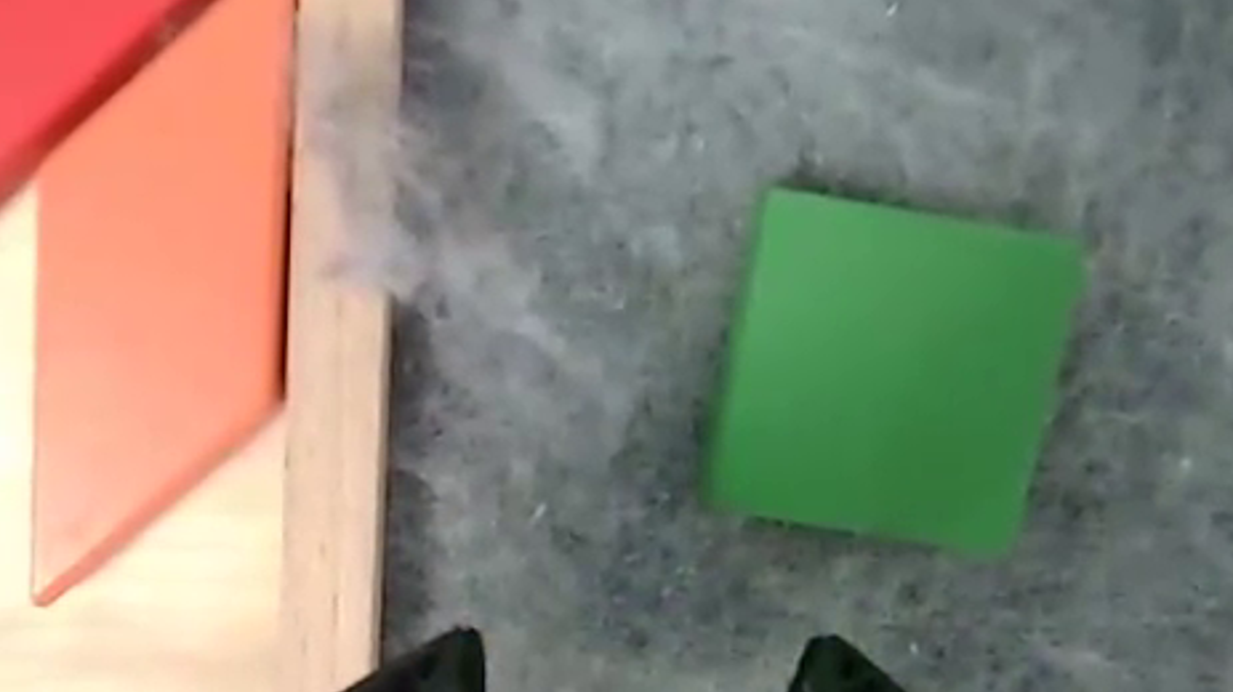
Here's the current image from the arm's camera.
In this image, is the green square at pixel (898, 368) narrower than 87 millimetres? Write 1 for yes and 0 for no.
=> 1
